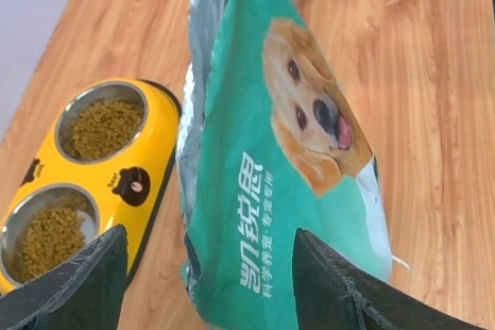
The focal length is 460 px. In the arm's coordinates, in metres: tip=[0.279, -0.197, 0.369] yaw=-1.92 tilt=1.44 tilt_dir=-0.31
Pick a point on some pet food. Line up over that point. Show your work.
Pet food: pixel (272, 142)
Going straight down, the gripper lands at: (212, 243)
Gap right in the picture ≈ 0.014 m
Gap up in the picture ≈ 0.079 m
Picture right, in the arm's axes = (cos(yaw), sin(yaw)) = (cos(-1.92), sin(-1.92)) = (-0.342, -0.940)
Picture up, in the arm's axes = (-sin(yaw), cos(yaw)) = (0.940, -0.342)
Move = gap right × picture right + gap up × picture up = 0.014 × (-0.342, -0.940) + 0.079 × (0.940, -0.342) = (0.069, -0.040) m
Goal = tip + move = (0.279, -0.197) + (0.069, -0.040) = (0.348, -0.237) m
Length of the move = √(0.069² + (-0.040)²) = 0.080 m
Lined up before the move (within 0.02 m)? 0.080 ≥ 0.02, so no
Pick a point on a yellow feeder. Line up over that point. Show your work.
Yellow feeder: pixel (109, 187)
Going straight down, the gripper lands at: (212, 243)
Gap right in the picture ≈ -0.223 m
Gap up in the picture ≈ 0.227 m
Picture right, in the arm's axes = (cos(yaw), sin(yaw)) = (cos(-1.92), sin(-1.92)) = (-0.342, -0.940)
Picture up, in the arm's axes = (-sin(yaw), cos(yaw)) = (0.940, -0.342)
Move = gap right × picture right + gap up × picture up = -0.223 × (-0.342, -0.940) + 0.227 × (0.940, -0.342) = (0.290, 0.132) m
Goal = tip + move = (0.279, -0.197) + (0.290, 0.132) = (0.569, -0.065) m
Length of the move = √(0.290² + 0.132²) = 0.319 m
Lined up before the move (within 0.02 m)? 0.319 ≥ 0.02, so no
